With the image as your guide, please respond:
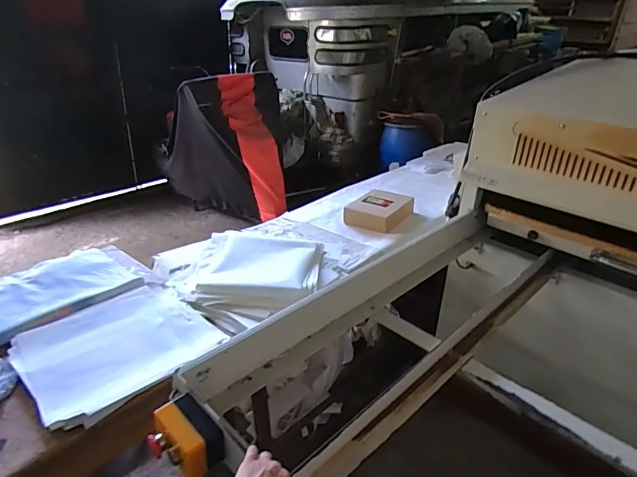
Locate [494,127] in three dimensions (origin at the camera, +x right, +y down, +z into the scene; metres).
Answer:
(0.536, -0.343, 1.327)

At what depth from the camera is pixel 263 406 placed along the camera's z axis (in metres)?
1.409

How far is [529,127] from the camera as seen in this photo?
1.258 metres

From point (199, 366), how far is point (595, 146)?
3.703ft

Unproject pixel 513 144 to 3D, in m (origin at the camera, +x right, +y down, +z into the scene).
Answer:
(0.581, -0.282, 1.299)

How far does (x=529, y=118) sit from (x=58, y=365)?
138.7cm

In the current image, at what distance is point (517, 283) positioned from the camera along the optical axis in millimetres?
1185

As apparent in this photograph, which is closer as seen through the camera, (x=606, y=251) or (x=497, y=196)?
(x=606, y=251)

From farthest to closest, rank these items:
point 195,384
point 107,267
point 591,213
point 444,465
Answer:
point 444,465 → point 107,267 → point 591,213 → point 195,384

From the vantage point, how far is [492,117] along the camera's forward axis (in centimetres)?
132.2

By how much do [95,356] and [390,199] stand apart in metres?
1.302

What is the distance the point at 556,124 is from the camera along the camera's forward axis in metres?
1.208

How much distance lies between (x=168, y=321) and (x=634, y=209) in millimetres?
1249

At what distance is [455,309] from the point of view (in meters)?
1.647

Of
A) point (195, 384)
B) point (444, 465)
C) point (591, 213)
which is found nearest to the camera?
point (195, 384)

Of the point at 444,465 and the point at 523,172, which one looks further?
the point at 444,465

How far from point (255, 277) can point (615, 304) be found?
110.8 cm

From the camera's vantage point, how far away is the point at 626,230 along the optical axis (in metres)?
1.188

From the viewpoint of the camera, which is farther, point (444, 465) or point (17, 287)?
point (444, 465)

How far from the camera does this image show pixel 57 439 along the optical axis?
33.47 inches

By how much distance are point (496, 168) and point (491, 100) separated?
0.680 feet

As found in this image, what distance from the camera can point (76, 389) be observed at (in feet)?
2.968

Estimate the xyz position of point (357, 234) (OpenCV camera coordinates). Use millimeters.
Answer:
(153, -16, 1734)
